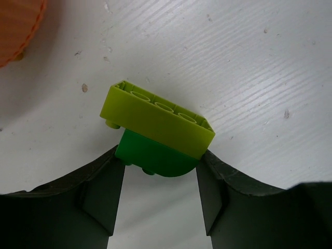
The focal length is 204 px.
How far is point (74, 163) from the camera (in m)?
0.155
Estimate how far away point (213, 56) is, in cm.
13.3
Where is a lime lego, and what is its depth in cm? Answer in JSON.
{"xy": [155, 116], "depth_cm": 11.1}
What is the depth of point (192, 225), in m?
0.175
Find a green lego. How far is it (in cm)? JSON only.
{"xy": [155, 158], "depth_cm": 11.9}
